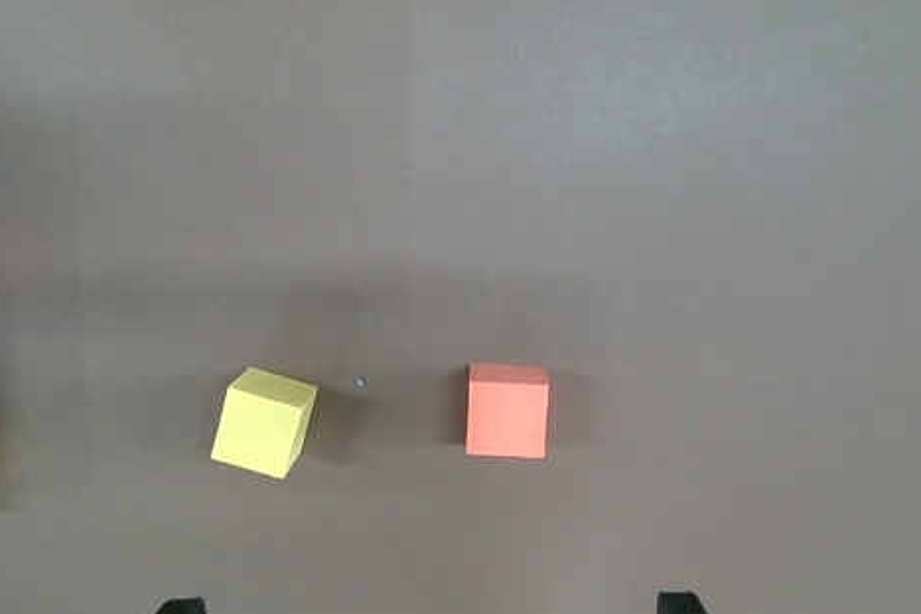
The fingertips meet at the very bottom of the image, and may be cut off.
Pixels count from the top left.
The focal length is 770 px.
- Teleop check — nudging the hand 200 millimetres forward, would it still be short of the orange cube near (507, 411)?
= yes
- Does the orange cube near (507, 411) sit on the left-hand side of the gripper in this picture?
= no
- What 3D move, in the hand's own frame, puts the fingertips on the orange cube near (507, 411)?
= right: 33 millimetres, down: 52 millimetres, forward: 423 millimetres
